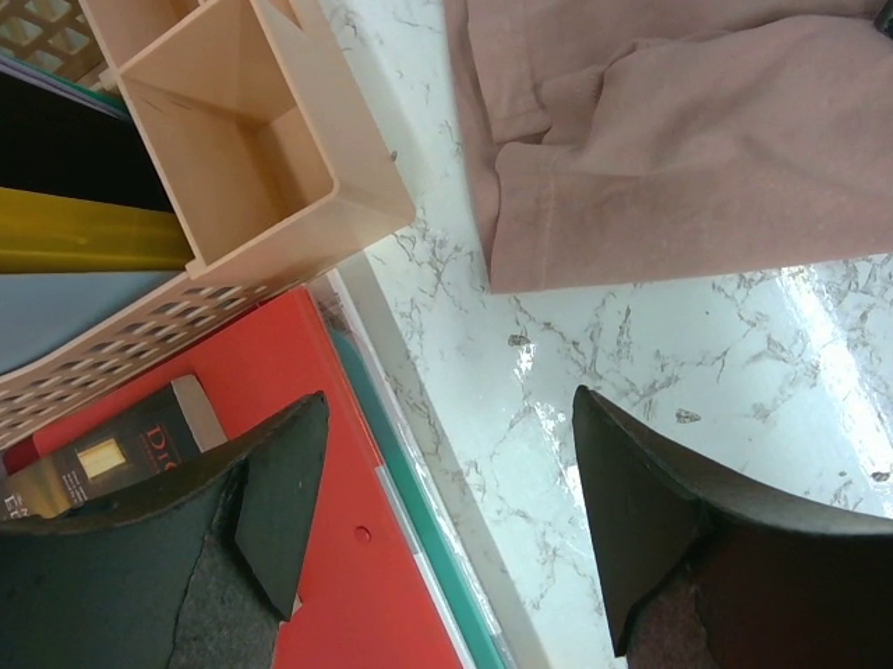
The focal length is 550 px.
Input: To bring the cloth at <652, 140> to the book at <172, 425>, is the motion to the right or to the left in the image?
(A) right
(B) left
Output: B
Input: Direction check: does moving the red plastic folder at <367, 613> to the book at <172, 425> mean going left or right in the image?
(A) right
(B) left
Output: B
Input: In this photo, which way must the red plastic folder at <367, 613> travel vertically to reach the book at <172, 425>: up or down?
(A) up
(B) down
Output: A
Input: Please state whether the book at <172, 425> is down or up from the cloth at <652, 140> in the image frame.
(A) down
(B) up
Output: A
